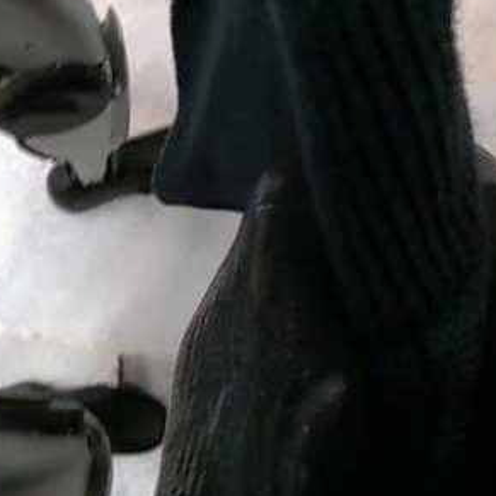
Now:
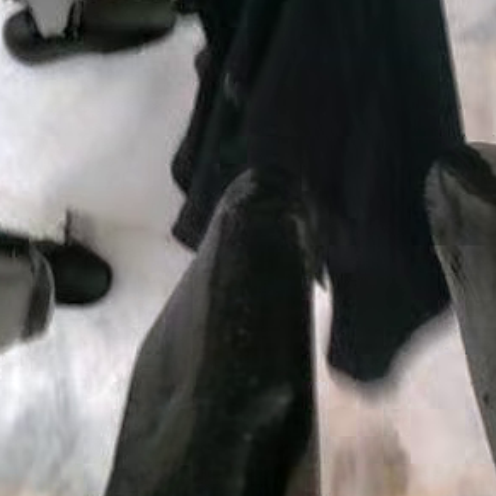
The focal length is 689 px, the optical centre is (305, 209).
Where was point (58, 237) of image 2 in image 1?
[112, 382]
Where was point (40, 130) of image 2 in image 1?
[88, 275]
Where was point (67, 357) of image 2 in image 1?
out of view
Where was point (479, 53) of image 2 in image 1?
out of view
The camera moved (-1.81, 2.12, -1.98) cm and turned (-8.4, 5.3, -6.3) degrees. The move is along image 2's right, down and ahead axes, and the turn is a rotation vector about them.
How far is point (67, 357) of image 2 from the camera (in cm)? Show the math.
Same point in image 1: out of view, so can't triangulate
Depth by eye ≈ 76.5 cm
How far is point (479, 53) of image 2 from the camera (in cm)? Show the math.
Same point in image 1: out of view, so can't triangulate
Depth by eye ≈ 83.5 cm
